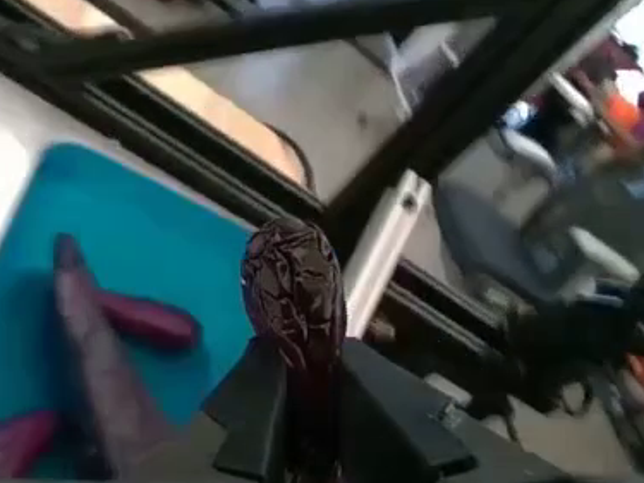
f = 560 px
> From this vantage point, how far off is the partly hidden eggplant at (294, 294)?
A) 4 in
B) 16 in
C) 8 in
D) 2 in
A) 4 in
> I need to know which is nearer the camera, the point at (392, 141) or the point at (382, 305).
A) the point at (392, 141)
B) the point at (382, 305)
A) the point at (392, 141)
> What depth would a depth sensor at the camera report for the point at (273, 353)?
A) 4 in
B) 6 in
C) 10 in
A) 4 in
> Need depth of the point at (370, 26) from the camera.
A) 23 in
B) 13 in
B) 13 in
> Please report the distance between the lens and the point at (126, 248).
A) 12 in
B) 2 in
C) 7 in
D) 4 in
A) 12 in
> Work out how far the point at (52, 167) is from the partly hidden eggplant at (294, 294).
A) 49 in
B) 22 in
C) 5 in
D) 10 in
D) 10 in
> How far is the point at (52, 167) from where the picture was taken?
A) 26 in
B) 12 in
B) 12 in
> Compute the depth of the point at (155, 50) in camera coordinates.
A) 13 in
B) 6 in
A) 13 in
